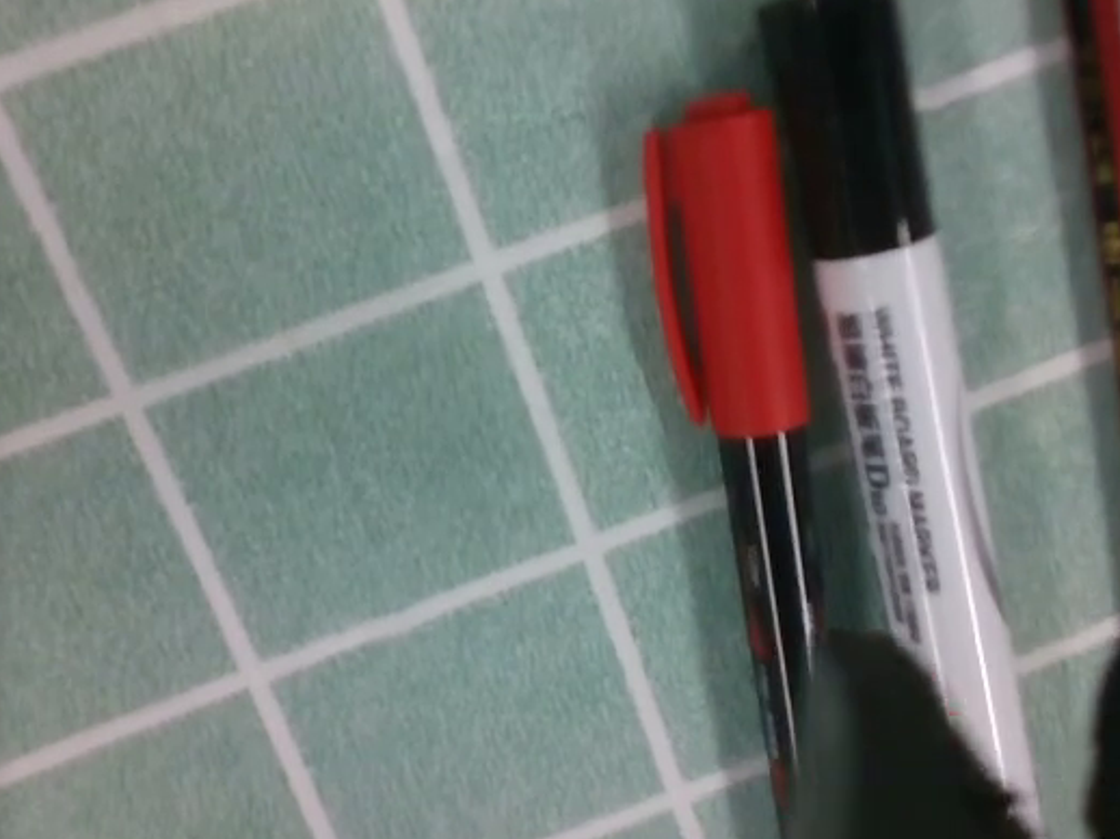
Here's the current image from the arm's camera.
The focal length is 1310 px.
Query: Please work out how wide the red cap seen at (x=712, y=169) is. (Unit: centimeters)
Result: 1.6 cm
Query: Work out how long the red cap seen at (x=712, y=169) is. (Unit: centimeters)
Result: 4.1 cm
